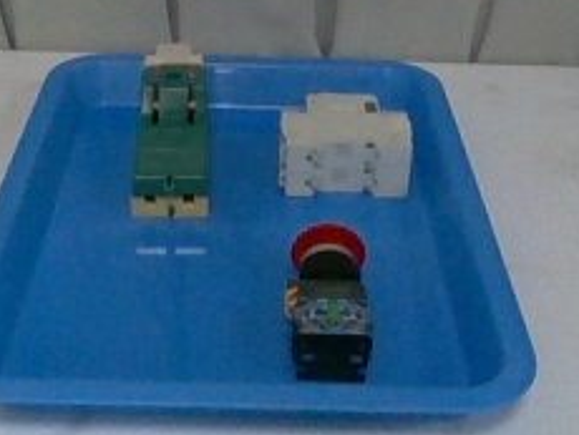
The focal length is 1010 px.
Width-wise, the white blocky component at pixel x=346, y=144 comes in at 7.4 cm.
